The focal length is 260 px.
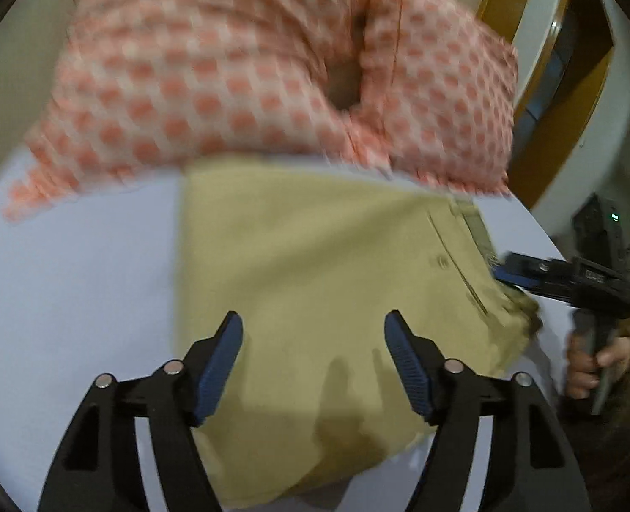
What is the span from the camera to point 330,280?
181 mm

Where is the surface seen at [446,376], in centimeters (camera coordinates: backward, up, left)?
(-7.0, -3.9, -4.2)

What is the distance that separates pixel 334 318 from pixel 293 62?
12.55 inches

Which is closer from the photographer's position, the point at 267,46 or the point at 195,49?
the point at 195,49

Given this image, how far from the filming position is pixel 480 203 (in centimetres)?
41.5

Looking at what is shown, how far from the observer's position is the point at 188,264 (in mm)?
162

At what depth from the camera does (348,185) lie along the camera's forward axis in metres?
0.247

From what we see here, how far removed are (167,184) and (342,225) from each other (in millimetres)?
182

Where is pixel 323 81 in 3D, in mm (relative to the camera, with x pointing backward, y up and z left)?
(-346, 276, -14)

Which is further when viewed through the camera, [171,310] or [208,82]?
[208,82]

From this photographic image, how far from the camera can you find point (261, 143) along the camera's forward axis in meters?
0.270

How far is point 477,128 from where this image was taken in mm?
341

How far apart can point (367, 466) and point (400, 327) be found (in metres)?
0.093

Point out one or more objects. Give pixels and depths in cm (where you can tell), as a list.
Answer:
- khaki pants (316,271): 18.3 cm
- light blue bed sheet (75,280)

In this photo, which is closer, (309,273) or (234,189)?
(309,273)

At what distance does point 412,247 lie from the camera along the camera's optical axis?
0.232 meters

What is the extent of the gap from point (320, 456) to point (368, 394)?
50 mm

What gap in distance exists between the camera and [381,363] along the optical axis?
0.160m
